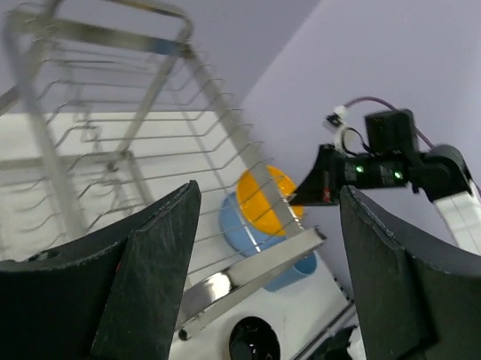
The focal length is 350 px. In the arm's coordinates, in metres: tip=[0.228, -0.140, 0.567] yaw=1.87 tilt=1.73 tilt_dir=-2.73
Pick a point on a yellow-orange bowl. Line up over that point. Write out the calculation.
Yellow-orange bowl: pixel (264, 224)
Going straight down, the gripper lands: below the image
Offset right in the image ≈ 0.187 m
Offset up in the image ≈ 0.265 m
Image right, in the arm's axes = (cos(yaw), sin(yaw)) = (cos(1.87), sin(1.87)) = (-0.295, 0.956)
Image up, in the arm's axes = (-sin(yaw), cos(yaw)) = (-0.956, -0.295)
Move = offset right × image right + offset up × image up = 0.187 × (-0.295, 0.956) + 0.265 × (-0.956, -0.295) = (-0.309, 0.101) m
New position = tip + move = (0.228, -0.140) + (-0.309, 0.101) = (-0.081, -0.039) m
Distance to move = √((-0.309)² + 0.101²) = 0.325 m
Lined up to begin with (within 0.02 m)? 0.325 ≥ 0.02, so no
